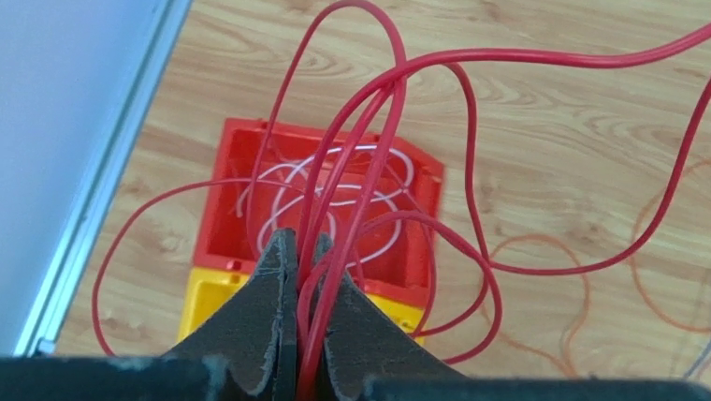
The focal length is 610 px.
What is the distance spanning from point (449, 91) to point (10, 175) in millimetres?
389

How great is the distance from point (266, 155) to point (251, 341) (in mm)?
431

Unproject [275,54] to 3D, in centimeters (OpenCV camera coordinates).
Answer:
(-7.8, -14.1, 57.8)

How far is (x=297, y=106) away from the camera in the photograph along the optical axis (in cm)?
56.4

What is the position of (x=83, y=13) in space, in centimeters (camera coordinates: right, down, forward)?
(-24.3, -16.7, 51.6)

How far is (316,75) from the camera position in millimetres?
571

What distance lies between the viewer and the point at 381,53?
575 millimetres

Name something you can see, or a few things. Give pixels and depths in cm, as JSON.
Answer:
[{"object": "red bin", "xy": [224, 230], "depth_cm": 48.6}]

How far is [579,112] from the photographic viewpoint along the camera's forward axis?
554mm

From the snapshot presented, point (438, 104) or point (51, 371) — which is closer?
point (51, 371)

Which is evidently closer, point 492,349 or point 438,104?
point 492,349

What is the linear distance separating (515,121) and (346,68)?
16.1 centimetres

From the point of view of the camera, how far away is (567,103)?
1.823ft

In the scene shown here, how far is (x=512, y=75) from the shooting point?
0.56m

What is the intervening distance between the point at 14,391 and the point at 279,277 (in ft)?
0.26

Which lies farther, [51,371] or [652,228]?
[652,228]

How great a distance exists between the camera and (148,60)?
60.0 centimetres

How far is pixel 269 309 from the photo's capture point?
0.10 m
